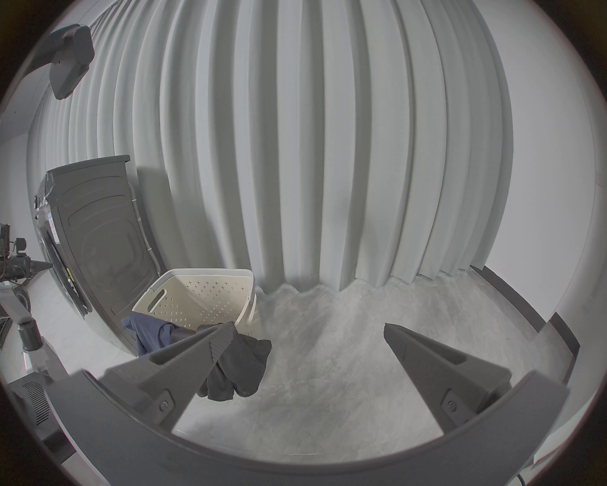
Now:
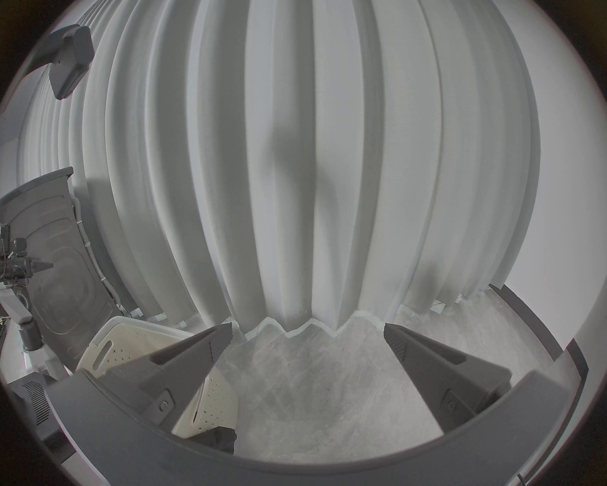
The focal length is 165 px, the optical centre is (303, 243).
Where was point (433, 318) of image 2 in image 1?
[418, 287]
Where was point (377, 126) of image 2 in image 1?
[365, 142]
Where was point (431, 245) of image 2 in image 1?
[409, 225]
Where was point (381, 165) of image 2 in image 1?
[368, 167]
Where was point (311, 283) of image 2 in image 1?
[320, 252]
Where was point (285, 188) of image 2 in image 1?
[305, 182]
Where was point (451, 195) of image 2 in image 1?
[421, 187]
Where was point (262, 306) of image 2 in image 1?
[282, 273]
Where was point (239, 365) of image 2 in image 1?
[264, 317]
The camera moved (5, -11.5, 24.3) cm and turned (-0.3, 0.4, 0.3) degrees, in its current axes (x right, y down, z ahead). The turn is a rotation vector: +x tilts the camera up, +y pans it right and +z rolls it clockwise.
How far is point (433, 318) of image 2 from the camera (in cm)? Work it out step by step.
In image 1: (418, 287)
Lens distortion: too large to triangulate
Depth by eye ~ 67.9 cm
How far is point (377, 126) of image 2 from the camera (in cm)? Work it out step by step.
In image 1: (365, 142)
Lens distortion: too large to triangulate
Depth by eye ~ 38.9 cm
